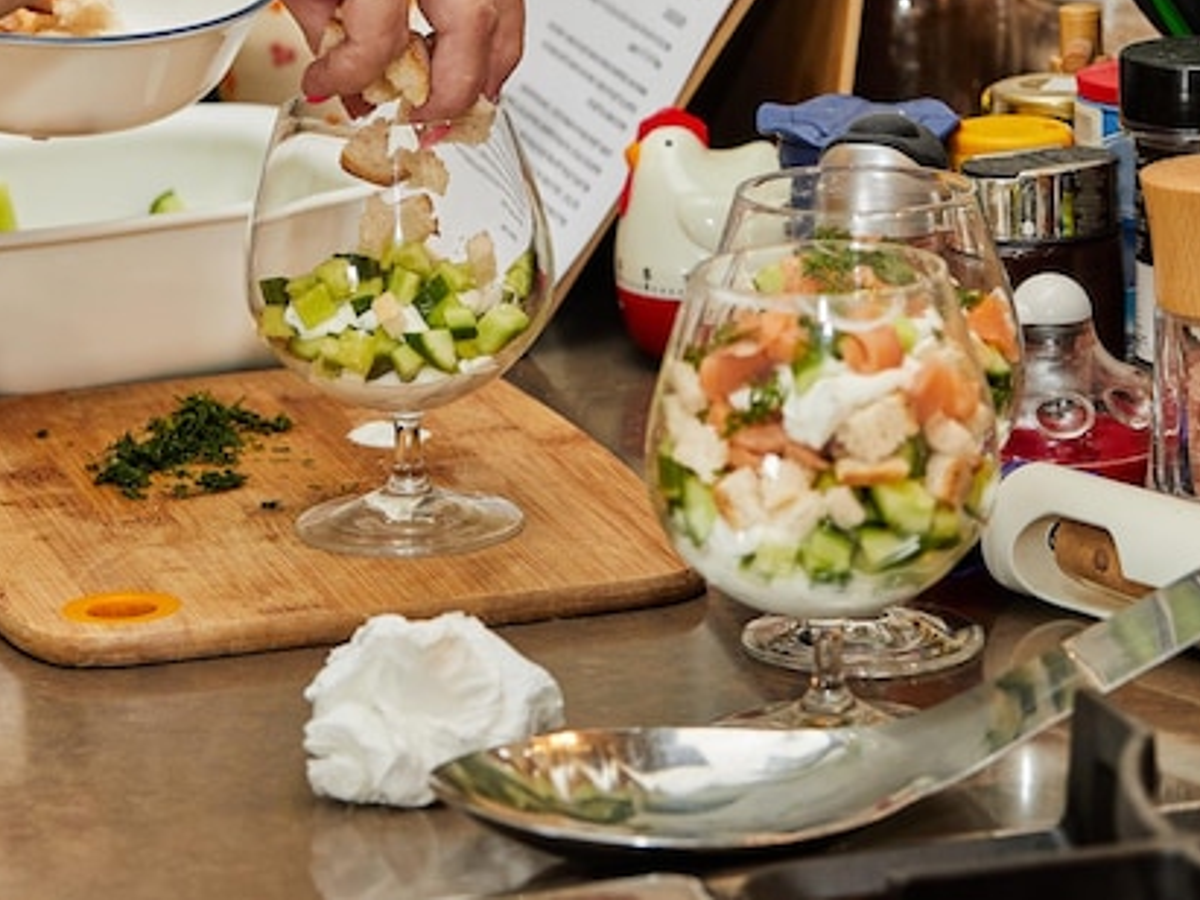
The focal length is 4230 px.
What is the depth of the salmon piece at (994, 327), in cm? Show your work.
Edge pixels: (989, 293), (1007, 359)
Actual size ≈ 2.2 cm
Size in the image = √((1007 - 989)² + (359 - 293)²) = 68 px
Distance from the camera = focal length × actual size / size in the image = 4230 × 2.2 / 68 = 136.9 cm
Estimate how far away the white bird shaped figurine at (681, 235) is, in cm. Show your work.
Edge pixels: (767, 140), (637, 346)
Actual size ≈ 9.7 cm
Size in the image = √((767 - 637)² + (346 - 140)²) = 244 px
Distance from the camera = focal length × actual size / size in the image = 4230 × 9.7 / 244 = 168.2 cm
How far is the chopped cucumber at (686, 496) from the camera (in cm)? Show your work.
Edge pixels: (684, 467), (697, 544)
Actual size ≈ 2.4 cm
Size in the image = √((697 - 684)² + (544 - 467)²) = 78 px
Distance from the camera = focal length × actual size / size in the image = 4230 × 2.4 / 78 = 130.2 cm
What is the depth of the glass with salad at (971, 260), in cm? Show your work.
Edge pixels: (856, 146), (891, 680)
Actual size ≈ 17.5 cm
Size in the image = √((891 - 856)² + (680 - 146)²) = 535 px
Distance from the camera = focal length × actual size / size in the image = 4230 × 17.5 / 535 = 138.4 cm
